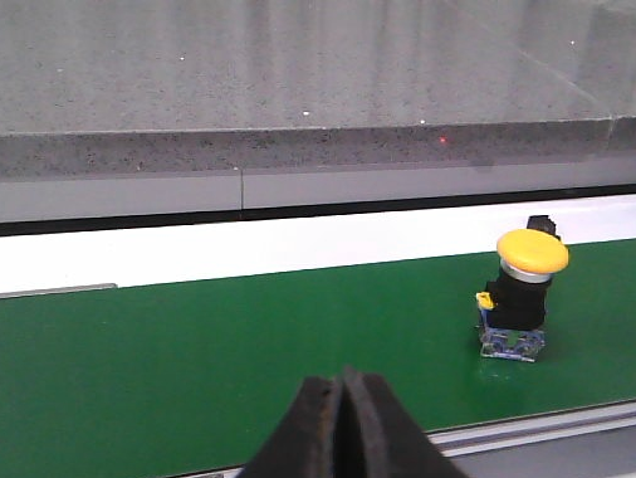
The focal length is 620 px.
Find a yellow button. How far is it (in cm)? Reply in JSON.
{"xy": [531, 250], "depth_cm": 35.5}
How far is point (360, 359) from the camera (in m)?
0.368
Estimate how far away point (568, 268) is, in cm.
45.9
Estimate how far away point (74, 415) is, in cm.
32.0
